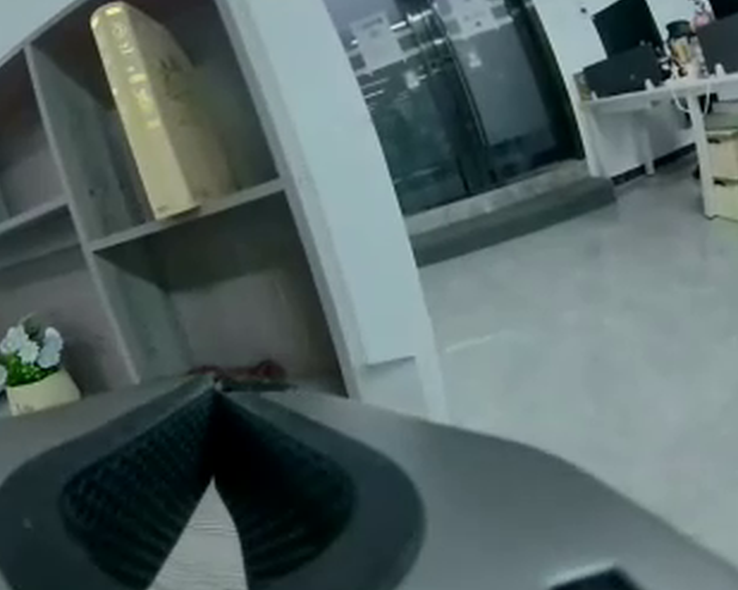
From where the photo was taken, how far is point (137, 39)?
0.230 metres

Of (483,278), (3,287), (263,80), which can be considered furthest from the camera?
(483,278)

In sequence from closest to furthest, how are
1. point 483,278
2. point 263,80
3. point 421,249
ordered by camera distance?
1. point 263,80
2. point 483,278
3. point 421,249

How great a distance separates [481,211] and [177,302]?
3063 millimetres

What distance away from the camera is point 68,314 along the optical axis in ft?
1.661

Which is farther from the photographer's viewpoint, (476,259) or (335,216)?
(476,259)

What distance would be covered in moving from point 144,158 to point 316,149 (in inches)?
8.85

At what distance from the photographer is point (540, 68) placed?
2876 millimetres

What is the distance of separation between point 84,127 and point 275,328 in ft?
1.285

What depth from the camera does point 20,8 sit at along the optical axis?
0.919ft

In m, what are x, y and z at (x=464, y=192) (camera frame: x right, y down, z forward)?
(0.849, -0.837, 3.189)

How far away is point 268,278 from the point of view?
488 millimetres

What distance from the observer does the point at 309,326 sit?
0.514 m

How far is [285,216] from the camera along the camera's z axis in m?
0.457

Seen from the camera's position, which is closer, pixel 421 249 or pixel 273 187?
pixel 273 187

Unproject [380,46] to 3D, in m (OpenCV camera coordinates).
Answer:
(0.248, -2.015, 2.666)

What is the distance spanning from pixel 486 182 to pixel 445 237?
2.012 ft

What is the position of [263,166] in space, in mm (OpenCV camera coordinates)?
(-128, -164, 431)

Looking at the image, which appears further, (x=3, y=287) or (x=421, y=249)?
(x=421, y=249)

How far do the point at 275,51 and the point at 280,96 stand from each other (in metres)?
0.075

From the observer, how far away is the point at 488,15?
2667mm

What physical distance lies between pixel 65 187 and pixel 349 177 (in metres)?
0.355

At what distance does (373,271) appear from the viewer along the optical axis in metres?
0.495
